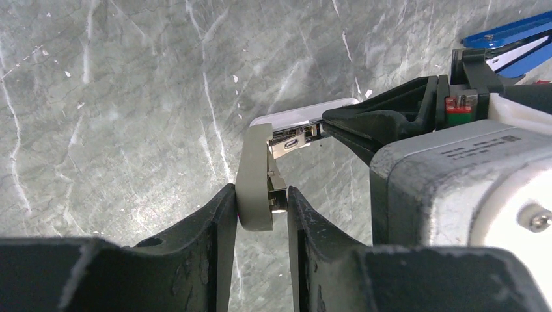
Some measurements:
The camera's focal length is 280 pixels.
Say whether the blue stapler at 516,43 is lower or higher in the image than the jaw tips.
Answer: Higher.
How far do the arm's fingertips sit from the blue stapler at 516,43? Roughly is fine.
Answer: 307 millimetres.
